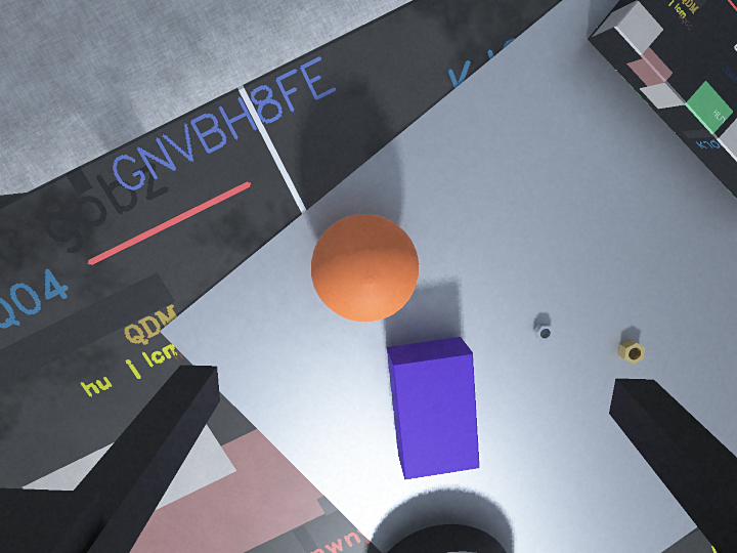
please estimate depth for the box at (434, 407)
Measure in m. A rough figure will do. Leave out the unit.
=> 0.28
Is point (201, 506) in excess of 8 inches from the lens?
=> yes
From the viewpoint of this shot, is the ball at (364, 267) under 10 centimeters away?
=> no
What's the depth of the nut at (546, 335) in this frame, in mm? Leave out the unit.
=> 302
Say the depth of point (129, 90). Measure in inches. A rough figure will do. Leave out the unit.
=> 42
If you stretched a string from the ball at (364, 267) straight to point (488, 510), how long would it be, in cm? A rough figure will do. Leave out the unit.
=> 21
